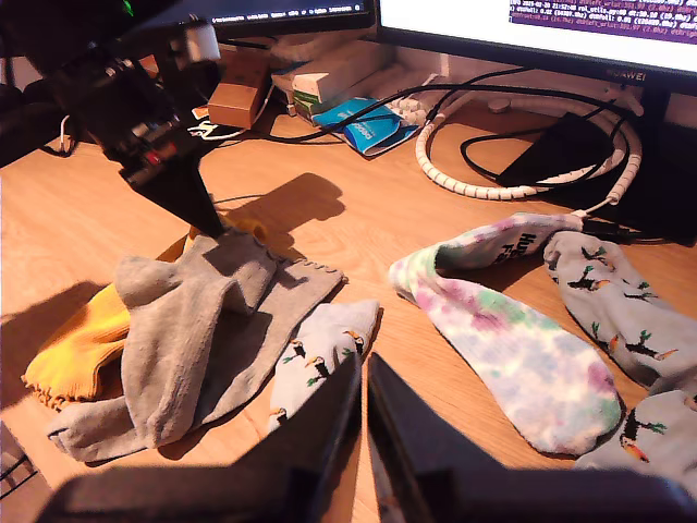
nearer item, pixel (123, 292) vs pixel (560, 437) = pixel (560, 437)
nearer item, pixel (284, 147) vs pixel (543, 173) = pixel (543, 173)
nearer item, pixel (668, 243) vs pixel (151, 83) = pixel (151, 83)
